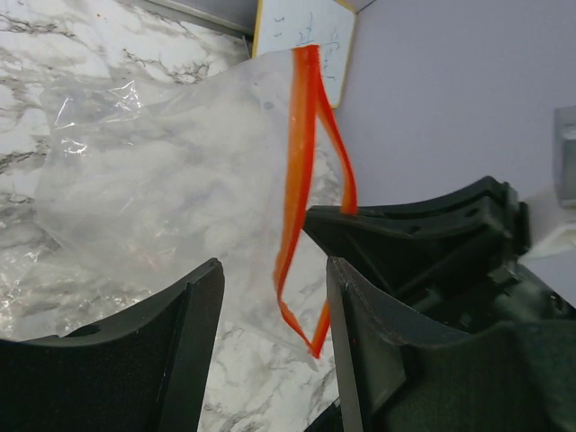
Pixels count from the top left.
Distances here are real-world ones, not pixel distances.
spatial distance pixel <182, 261> to pixel <203, 79>: 31.0 cm
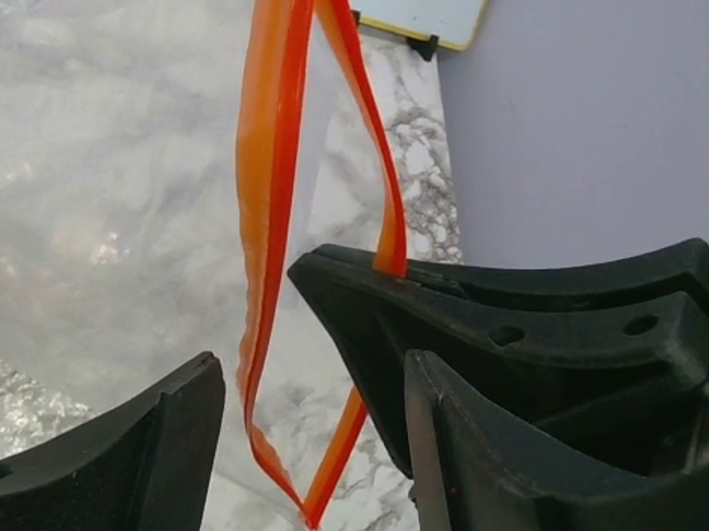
spatial distance pixel <664, 458> to pixel <392, 342>: 8.4 cm
